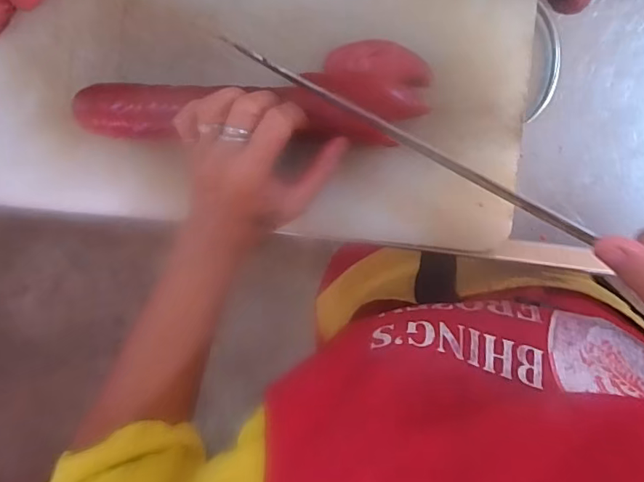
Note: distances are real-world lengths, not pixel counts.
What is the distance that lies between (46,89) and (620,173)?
0.459 m

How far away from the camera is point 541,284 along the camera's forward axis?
378 millimetres

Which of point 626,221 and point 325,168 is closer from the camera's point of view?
point 325,168

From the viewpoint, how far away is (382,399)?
234mm

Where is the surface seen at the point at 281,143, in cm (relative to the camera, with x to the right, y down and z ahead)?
(-2.6, -6.3, 30.8)

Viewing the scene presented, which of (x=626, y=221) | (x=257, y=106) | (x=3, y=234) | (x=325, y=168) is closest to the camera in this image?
(x=257, y=106)

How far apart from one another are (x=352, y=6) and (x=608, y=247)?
9.56 inches

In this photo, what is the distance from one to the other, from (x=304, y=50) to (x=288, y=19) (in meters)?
0.028

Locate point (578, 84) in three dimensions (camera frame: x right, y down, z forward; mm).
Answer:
(199, -123, 370)

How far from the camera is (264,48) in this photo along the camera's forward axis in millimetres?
359

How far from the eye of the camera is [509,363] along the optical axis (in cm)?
26.8

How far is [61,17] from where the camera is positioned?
1.276 feet

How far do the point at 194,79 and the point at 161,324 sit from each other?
0.185 m

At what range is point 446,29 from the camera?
357 mm

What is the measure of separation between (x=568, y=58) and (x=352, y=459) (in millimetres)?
333

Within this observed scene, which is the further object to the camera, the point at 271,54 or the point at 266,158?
the point at 271,54

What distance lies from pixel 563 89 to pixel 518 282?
15.4 cm

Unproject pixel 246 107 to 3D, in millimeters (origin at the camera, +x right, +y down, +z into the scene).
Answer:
(-47, -85, 301)

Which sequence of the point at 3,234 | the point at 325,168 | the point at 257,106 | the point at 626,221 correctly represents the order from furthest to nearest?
the point at 3,234, the point at 626,221, the point at 325,168, the point at 257,106

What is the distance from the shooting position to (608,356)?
271 mm

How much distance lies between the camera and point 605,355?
27.2 centimetres

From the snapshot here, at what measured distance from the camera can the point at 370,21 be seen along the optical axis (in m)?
0.359

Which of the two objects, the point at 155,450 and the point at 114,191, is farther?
the point at 114,191
